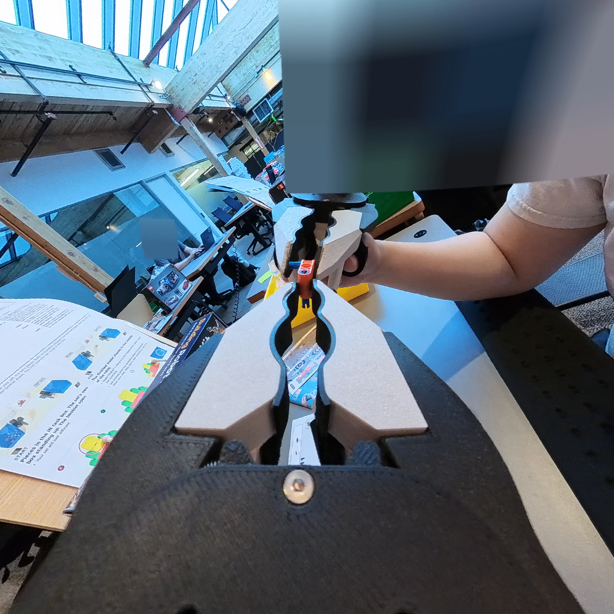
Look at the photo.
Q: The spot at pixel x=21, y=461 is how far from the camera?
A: 32.6 centimeters.
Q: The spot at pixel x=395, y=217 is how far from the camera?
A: 83.1 centimeters.
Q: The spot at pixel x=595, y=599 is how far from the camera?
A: 19.4 centimeters.
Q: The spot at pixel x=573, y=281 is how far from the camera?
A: 45.6 centimeters.
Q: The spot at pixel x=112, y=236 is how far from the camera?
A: 462.4 centimeters.
